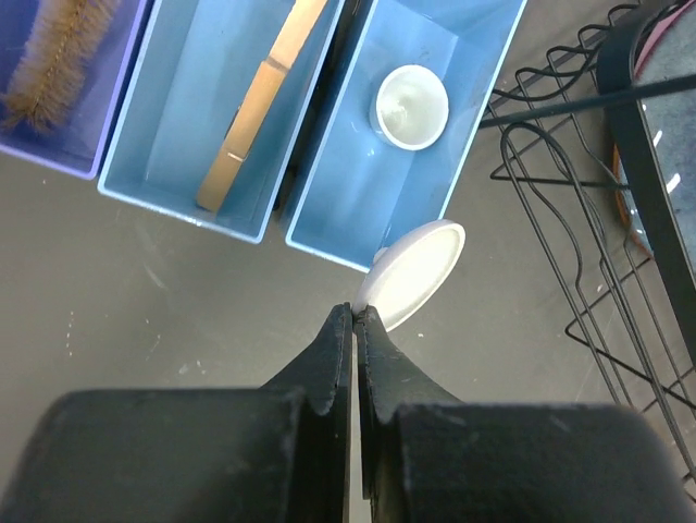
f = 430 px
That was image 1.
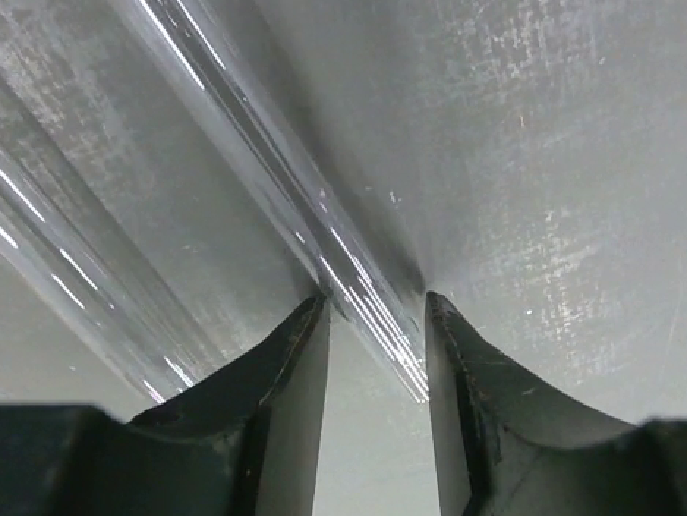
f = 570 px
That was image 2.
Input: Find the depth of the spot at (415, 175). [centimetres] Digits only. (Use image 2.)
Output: 13.1
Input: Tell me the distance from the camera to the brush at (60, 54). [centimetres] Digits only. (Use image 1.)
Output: 20.4
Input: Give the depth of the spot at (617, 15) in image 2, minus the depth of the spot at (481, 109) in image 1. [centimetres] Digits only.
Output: -10.5
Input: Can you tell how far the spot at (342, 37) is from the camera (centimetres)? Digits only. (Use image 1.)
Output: 25.5
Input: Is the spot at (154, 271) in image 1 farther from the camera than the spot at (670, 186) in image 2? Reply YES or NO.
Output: YES
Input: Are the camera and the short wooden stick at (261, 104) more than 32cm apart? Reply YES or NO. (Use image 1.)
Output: NO
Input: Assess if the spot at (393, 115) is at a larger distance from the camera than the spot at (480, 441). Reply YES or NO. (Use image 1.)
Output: YES
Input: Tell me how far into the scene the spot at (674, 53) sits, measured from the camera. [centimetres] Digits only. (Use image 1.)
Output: 26.6
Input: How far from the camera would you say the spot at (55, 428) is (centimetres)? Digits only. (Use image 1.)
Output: 3.3
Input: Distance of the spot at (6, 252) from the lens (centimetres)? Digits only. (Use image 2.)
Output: 13.0
